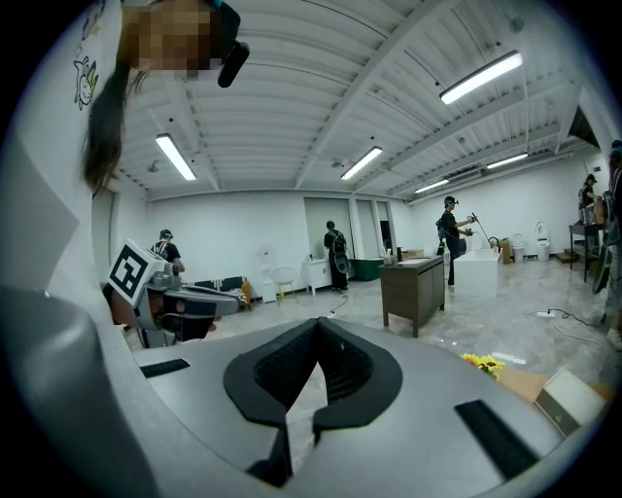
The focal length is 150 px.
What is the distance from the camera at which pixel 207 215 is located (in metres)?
3.07

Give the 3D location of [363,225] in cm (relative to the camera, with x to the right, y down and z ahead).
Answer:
(156.1, -77.7, 485.9)

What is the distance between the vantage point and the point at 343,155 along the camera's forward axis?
2759mm

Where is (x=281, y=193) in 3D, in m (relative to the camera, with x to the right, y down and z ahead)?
(-0.998, -1.483, 3.764)

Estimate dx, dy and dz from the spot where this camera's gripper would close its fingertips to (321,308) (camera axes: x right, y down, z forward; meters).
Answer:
(0.058, 1.018, 2.357)

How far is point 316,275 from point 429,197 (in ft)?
16.09

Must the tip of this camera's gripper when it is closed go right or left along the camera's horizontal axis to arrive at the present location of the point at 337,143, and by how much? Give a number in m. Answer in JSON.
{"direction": "right", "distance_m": 0.365}

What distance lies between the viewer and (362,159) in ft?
7.89

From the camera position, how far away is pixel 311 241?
403.1 cm

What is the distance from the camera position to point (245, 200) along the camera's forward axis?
3419mm

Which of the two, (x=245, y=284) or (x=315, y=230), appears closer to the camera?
(x=245, y=284)

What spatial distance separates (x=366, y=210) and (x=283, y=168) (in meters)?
3.21

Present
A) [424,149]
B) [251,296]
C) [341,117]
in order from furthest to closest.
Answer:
[251,296] > [424,149] > [341,117]

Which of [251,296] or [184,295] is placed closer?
[184,295]

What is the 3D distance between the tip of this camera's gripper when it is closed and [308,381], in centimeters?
130.4

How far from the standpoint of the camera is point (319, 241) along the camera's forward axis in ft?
13.50

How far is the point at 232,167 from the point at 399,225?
18.702ft

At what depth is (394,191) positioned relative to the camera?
15.961 ft

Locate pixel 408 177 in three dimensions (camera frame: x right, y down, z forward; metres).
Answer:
(2.740, -2.137, 3.792)

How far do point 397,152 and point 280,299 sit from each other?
4298mm

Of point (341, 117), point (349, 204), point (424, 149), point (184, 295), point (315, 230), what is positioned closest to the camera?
point (184, 295)

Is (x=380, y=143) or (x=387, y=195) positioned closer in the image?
(x=380, y=143)

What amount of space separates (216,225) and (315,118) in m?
3.11

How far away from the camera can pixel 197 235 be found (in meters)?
2.94

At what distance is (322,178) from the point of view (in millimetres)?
3783

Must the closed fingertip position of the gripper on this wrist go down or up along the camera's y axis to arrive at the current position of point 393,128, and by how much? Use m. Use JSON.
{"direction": "up", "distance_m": 2.123}

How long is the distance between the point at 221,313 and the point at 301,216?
3870mm
